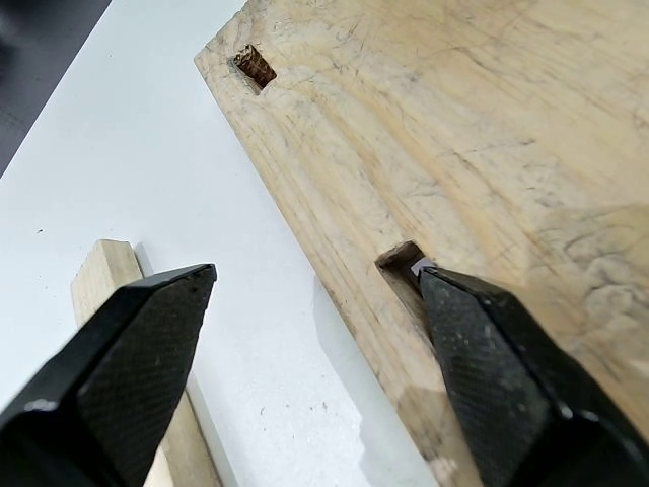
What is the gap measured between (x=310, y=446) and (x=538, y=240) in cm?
10.4

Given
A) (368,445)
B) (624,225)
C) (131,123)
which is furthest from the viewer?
(131,123)

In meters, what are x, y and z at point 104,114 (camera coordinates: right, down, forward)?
(-0.185, -0.123, 0.259)

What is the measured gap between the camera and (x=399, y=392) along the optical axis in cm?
8.5

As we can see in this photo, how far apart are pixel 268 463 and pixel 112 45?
380 mm

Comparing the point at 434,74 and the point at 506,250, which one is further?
the point at 434,74

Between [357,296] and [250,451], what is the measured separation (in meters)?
0.081

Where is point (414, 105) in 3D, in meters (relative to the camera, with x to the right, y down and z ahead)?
(0.033, -0.056, 0.112)

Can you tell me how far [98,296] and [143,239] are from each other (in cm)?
4.5

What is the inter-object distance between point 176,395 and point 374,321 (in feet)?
0.187

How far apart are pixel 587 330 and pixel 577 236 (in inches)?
0.99

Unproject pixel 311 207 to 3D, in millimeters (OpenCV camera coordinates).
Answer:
(-5, -19, 112)

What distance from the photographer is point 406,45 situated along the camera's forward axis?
0.412 feet

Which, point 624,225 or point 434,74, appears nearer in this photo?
point 624,225

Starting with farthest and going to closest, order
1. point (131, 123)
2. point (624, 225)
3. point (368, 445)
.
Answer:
point (131, 123), point (368, 445), point (624, 225)

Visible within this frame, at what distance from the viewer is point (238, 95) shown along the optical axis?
0.468 feet

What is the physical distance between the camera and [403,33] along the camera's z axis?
127 millimetres

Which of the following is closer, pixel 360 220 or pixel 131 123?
pixel 360 220

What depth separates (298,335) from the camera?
0.428ft

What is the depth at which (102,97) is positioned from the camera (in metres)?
0.268

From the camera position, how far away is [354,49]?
5.21 inches

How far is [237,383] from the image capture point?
13.5 centimetres

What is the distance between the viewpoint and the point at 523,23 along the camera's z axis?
0.351 ft
